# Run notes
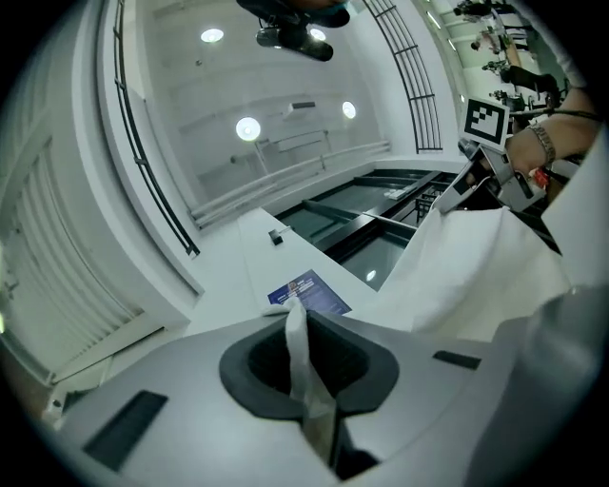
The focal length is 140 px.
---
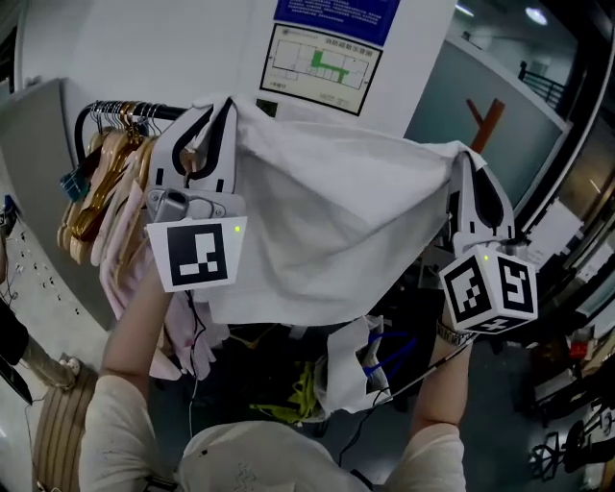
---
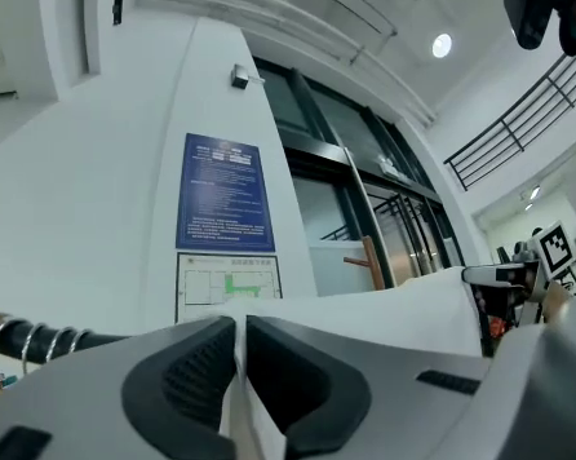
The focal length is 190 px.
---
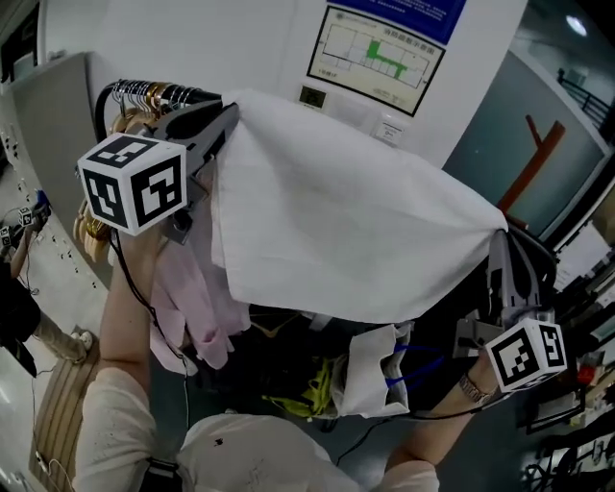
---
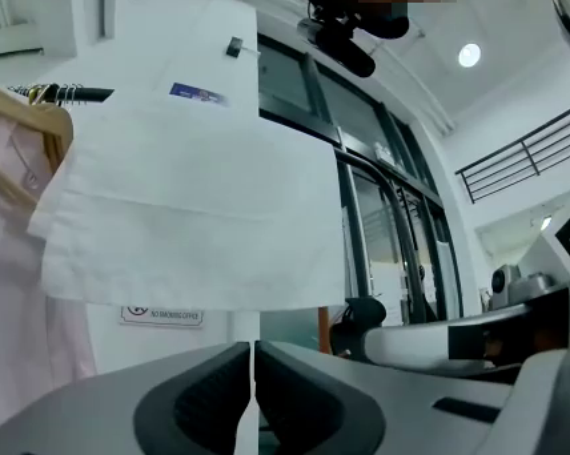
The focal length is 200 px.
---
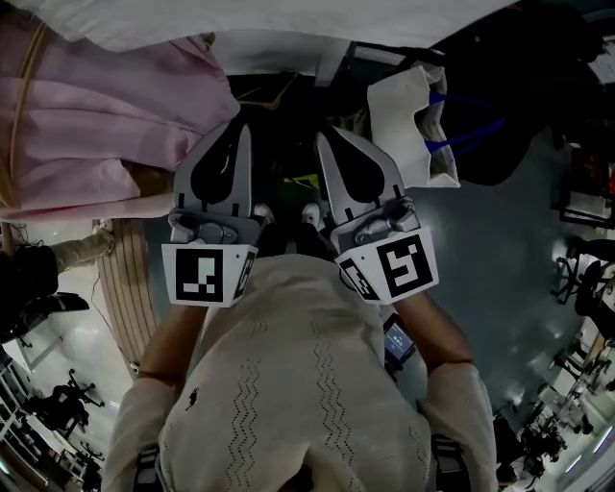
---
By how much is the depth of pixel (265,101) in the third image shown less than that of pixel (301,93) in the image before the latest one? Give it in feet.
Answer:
4.4 feet
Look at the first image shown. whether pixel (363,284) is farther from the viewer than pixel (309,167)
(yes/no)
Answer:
no
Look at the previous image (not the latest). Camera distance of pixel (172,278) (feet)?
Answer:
0.6 feet
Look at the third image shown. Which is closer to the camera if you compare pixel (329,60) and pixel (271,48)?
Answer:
pixel (271,48)
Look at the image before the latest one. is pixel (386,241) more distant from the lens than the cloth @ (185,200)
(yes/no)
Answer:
yes
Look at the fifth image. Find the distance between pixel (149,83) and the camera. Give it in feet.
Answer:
2.3 feet
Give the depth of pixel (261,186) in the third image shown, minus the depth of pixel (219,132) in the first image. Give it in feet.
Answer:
-6.9 feet
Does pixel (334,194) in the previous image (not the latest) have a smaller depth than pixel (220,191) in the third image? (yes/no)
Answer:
yes
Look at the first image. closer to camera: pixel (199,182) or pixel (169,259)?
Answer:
pixel (169,259)
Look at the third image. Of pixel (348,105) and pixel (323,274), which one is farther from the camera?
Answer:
pixel (348,105)
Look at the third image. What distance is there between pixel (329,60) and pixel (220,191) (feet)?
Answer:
11.7 feet
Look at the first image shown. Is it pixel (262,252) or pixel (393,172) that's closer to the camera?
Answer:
pixel (262,252)
